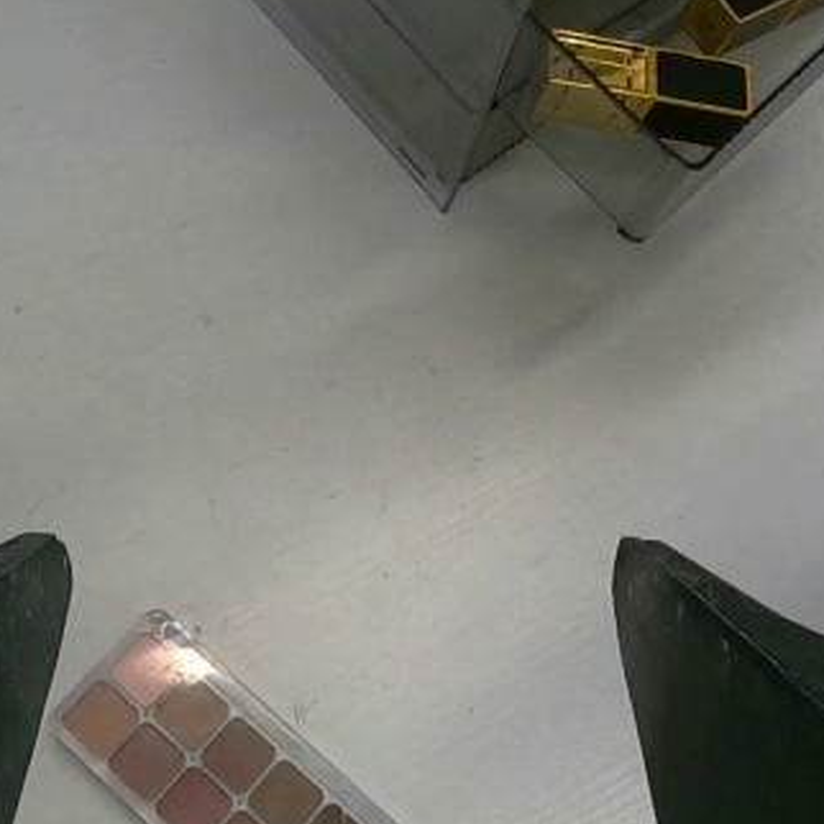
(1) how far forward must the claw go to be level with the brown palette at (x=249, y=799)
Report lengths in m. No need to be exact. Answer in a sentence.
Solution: Along the gripper's pointing direction, the brown palette at (x=249, y=799) lies ahead of the fingertips by 0.04 m.
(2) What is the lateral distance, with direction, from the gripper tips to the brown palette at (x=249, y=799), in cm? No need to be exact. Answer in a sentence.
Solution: The arm's lateral step to align the jaws with the brown palette at (x=249, y=799) is 3 cm left.
